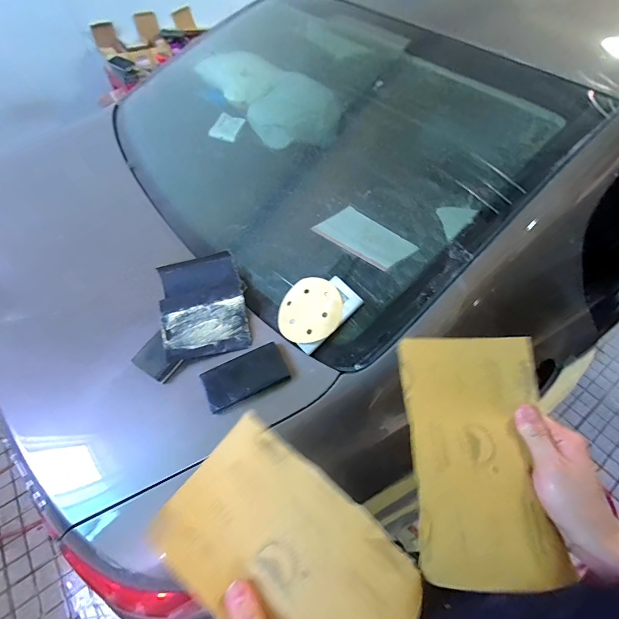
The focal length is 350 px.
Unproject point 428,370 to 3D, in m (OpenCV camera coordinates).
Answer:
(0.132, 0.067, 0.391)

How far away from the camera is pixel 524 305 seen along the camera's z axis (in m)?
0.961

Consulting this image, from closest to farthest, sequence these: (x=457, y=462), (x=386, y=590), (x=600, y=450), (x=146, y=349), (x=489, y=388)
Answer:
(x=386, y=590) < (x=457, y=462) < (x=489, y=388) < (x=146, y=349) < (x=600, y=450)

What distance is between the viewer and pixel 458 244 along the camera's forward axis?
65.3 cm

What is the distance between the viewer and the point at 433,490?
334 mm

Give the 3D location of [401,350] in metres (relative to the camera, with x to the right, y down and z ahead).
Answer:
(0.104, 0.046, 0.400)

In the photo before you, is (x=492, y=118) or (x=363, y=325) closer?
(x=363, y=325)

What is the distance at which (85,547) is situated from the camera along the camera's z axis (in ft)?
1.750

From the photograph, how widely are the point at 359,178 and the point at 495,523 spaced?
0.656m

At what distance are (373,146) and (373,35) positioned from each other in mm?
502

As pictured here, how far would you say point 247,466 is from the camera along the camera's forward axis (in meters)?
0.364

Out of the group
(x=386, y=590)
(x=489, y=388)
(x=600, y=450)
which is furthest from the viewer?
(x=600, y=450)

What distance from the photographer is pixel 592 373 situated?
2267 millimetres

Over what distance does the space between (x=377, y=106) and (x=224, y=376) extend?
0.725m

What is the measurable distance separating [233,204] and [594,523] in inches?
31.03

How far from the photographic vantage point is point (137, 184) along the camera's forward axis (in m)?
0.985

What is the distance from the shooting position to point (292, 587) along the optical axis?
0.310 metres

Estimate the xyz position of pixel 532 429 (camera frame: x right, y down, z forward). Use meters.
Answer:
(0.228, 0.123, 0.360)

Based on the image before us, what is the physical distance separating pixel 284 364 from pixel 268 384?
0.144 feet

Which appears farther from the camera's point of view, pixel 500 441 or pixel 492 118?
pixel 492 118

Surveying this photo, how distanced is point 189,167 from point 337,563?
0.936 metres

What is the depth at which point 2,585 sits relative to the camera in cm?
145.7

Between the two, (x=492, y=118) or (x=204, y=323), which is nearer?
(x=204, y=323)
